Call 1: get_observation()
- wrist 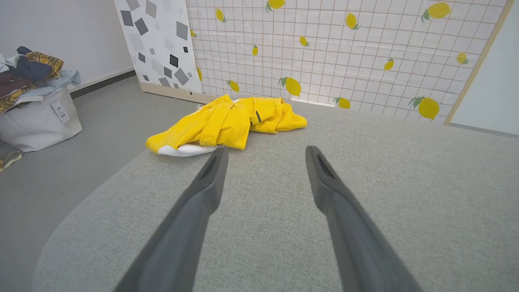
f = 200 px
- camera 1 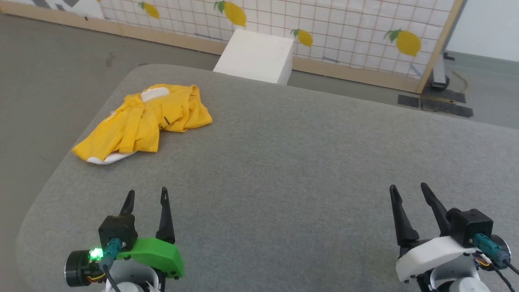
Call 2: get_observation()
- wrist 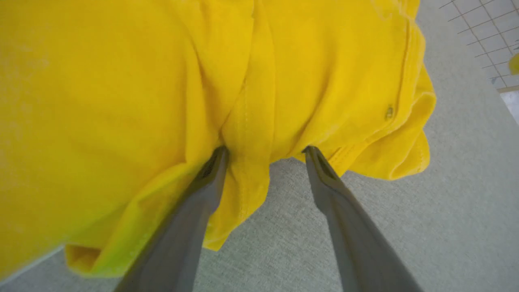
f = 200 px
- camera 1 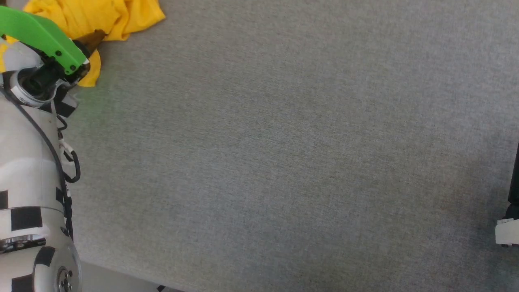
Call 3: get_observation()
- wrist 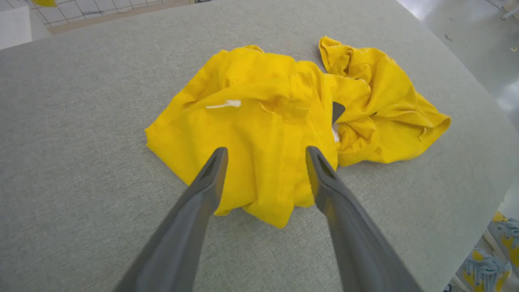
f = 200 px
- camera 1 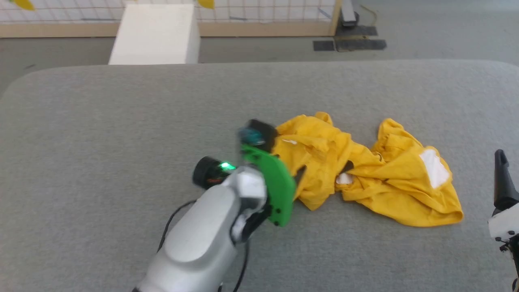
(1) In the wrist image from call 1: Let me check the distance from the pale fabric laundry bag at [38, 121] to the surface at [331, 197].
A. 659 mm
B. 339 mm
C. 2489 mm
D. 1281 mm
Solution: D
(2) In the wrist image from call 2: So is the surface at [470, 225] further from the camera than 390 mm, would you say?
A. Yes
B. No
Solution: B
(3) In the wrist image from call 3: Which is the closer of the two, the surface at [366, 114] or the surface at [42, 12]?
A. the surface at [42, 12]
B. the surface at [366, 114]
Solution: B
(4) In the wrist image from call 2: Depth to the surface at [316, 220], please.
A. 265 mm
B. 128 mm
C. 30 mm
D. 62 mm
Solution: B
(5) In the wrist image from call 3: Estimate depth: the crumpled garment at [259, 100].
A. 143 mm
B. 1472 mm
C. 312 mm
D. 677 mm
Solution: A
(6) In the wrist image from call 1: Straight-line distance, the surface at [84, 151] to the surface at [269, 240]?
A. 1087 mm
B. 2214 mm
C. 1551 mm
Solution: A
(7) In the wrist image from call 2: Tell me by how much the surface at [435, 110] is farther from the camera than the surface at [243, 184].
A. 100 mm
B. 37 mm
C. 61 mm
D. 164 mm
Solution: C
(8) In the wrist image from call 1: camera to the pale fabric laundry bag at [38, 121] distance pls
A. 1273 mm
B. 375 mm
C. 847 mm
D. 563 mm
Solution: C
